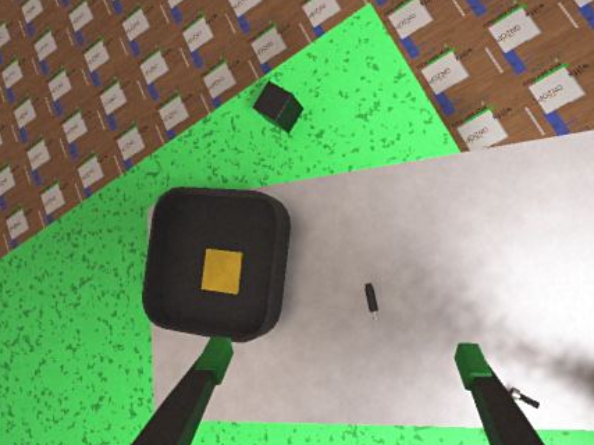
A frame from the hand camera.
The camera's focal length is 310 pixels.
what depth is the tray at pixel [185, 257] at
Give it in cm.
Roughly 50.6 cm.
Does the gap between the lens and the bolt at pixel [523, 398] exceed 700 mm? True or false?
false
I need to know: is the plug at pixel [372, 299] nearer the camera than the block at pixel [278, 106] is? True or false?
true
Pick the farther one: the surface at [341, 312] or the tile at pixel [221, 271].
Farther: the tile at pixel [221, 271]
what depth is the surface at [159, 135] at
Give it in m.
1.625 m, roughly.
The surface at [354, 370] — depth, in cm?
It's 38.0 cm away.
